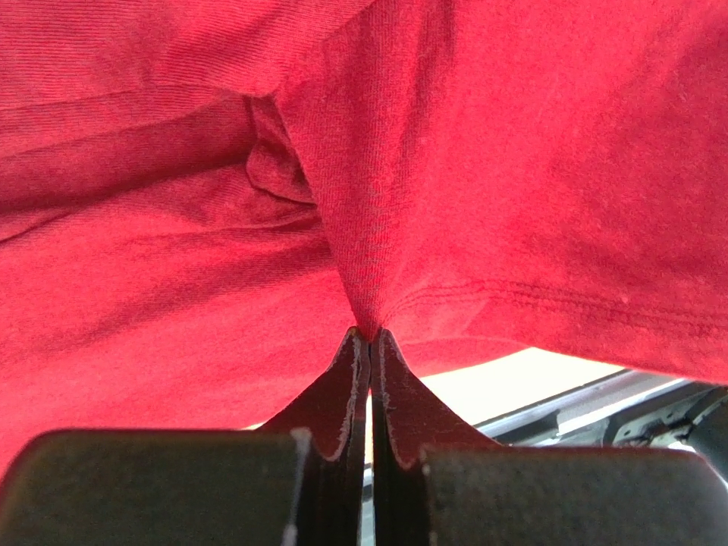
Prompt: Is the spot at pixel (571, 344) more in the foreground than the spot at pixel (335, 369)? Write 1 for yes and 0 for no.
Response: 0

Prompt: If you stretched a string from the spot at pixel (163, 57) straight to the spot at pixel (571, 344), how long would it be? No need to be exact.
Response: Estimated: 17cm.

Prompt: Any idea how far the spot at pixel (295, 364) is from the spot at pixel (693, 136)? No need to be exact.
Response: I'd say 18cm.

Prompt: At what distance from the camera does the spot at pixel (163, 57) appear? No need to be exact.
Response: 12cm or so.

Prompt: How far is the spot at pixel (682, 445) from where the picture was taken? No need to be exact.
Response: 38cm.

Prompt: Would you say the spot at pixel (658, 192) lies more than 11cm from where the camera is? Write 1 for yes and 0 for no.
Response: 1

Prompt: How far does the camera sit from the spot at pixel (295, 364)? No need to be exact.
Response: The depth is 21cm.

